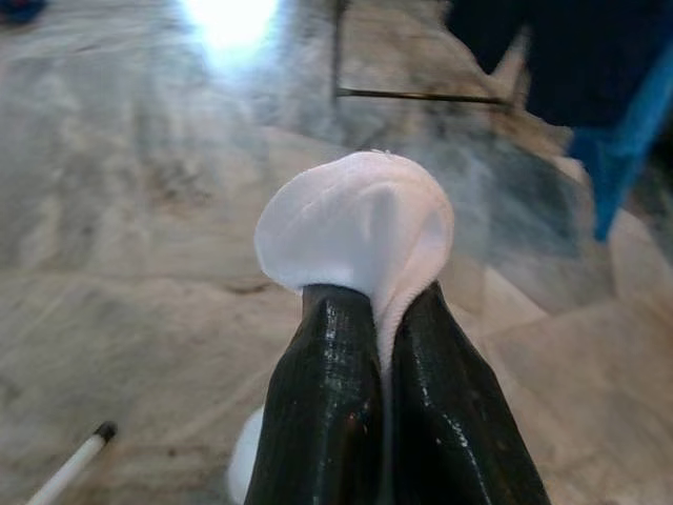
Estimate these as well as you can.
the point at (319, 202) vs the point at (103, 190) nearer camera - The point at (319, 202).
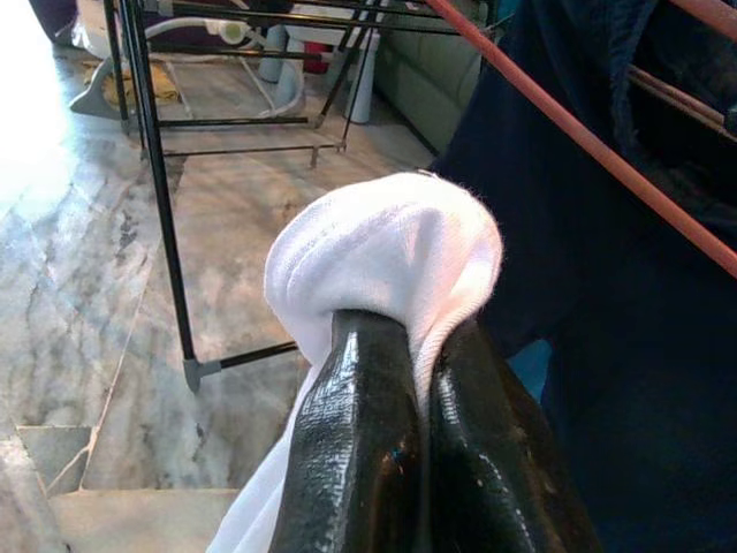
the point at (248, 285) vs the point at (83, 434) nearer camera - The point at (83, 434).
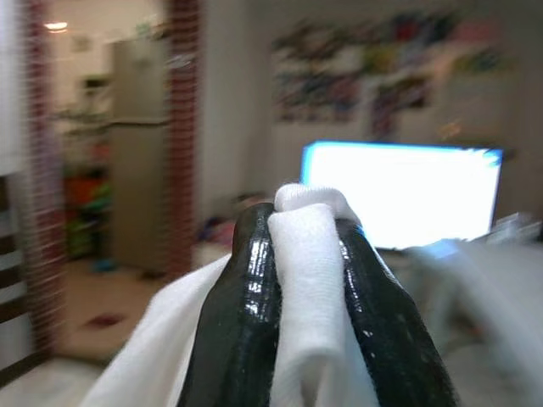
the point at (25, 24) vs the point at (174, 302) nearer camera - The point at (174, 302).
